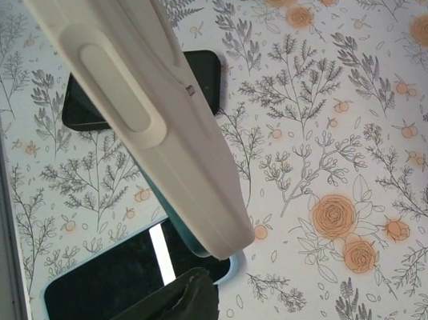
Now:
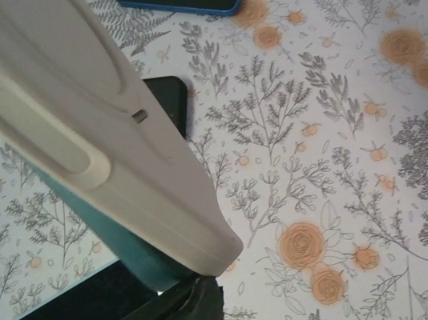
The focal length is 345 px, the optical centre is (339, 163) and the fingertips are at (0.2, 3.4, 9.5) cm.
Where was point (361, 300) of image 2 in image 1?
[392, 270]
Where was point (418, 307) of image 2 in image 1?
out of view
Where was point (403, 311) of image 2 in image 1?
out of view
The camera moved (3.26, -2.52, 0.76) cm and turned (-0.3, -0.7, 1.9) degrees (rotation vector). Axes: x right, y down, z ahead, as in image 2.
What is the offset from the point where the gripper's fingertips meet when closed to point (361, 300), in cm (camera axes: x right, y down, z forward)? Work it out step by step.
Match in image 1: (392, 270)
Lens distortion: small
With the camera's turn undone = (392, 270) rotated by (0.3, 0.7, -1.9) degrees = (400, 266)
Disparity in x = 400 − 361 = 39 px
Pixels from centre = 400 − 339 = 61 px
Depth = (focal length × move right − pixels from centre × move ahead) / disparity = (345 × 3.26 − 61 × 0.76) / 39 = (1124.7 − 46.36) / 39 = 1078.34 / 39 = 27.6 cm
Right of the camera = (x − centre x) × depth / focal length = (361 − 339) × 27.6 / 345 = 1.8 cm
Down from the camera = (y − centre y) × depth / focal length = (300 − 163) × 27.6 / 345 = 11.0 cm
Offset = (right, down, depth) − fingertips = (1.8, 11.0, 27.6) − (0.2, 3.4, 9.5) = (1.6, 7.6, 18.1) cm
Between the fingers? no
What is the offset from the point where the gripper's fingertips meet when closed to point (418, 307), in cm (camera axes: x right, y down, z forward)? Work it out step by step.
Match in image 1: out of view, so can't triangulate
Estimated depth ≈ 27.4 cm
Right of the camera ≈ 6.3 cm
Down from the camera ≈ 11.6 cm
Offset = (right, down, depth) − fingertips = (6.3, 11.6, 27.4) − (0.2, 3.4, 9.5) = (6.1, 8.2, 17.9) cm
Between the fingers? no
